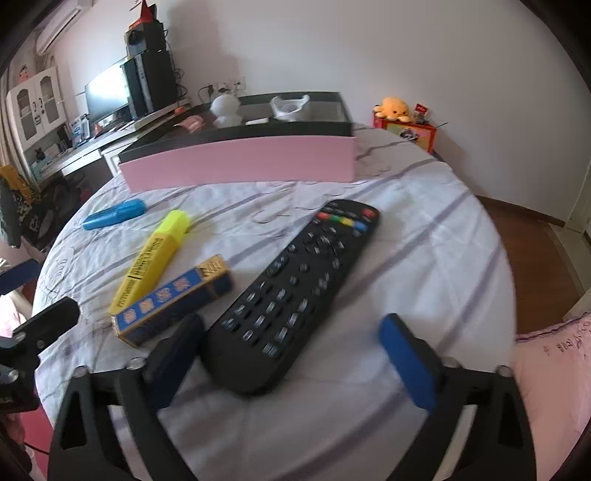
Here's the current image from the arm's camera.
### Would a person carrying the orange plush near (395, 109) over to the blue highlighter near (128, 209) have to move it toward the right or the left side of the photo?
left

### Horizontal centring check: should the yellow highlighter near (150, 262) move left or right, with the camera held still?
right

### Please say whether the striped cloth near (341, 418) appears left or right of the blue highlighter near (128, 209) in the photo.
right

### Relative to the orange plush near (395, 109), is the striped cloth near (341, 418) farther from or closer to the camera?
closer

